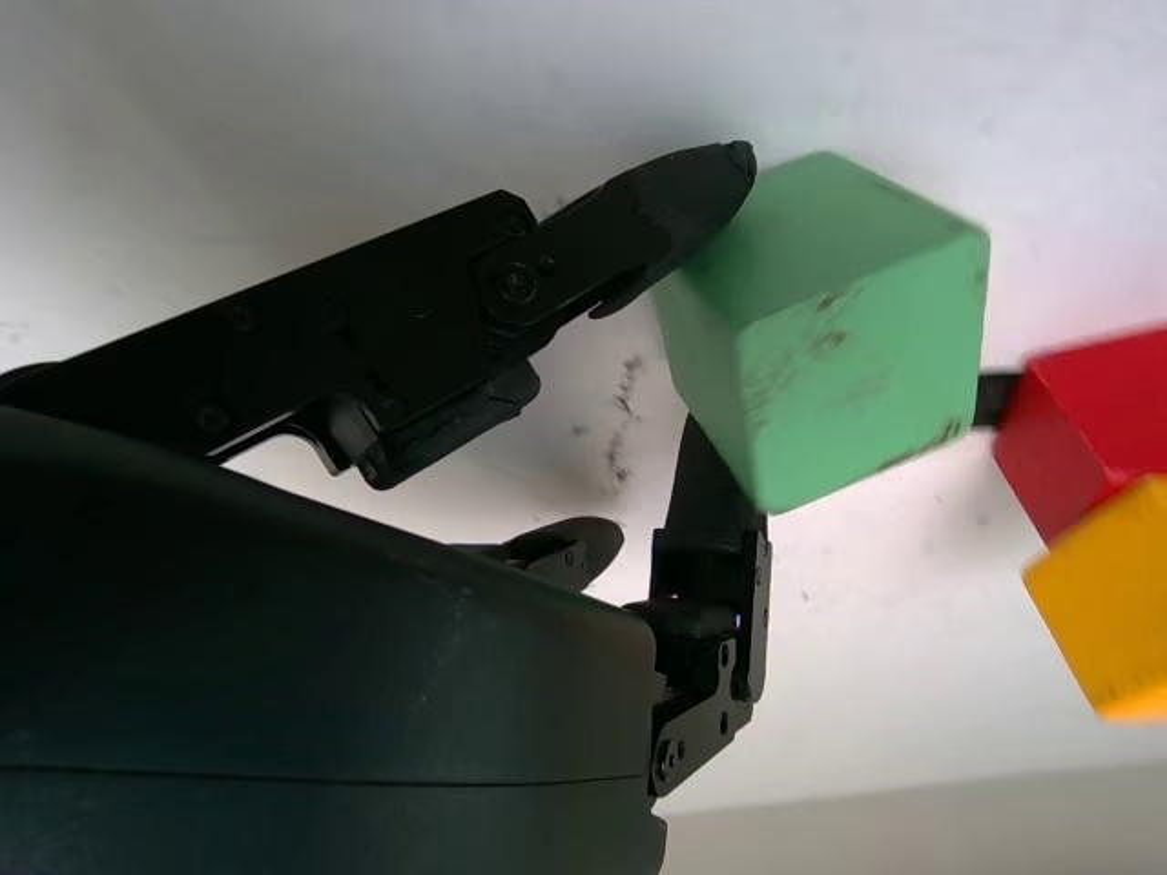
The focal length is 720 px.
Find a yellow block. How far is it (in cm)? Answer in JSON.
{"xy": [1100, 584], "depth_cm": 18.6}
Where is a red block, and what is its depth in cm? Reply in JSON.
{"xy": [1084, 432], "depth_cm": 18.9}
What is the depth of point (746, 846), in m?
0.638
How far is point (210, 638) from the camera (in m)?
0.053
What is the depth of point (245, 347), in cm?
7.5
